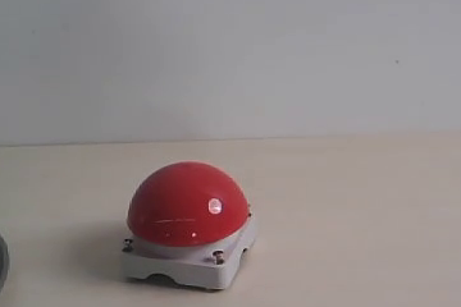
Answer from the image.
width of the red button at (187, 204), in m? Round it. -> Best guess: 0.09 m.
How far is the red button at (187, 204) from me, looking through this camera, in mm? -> Approximately 444 mm.
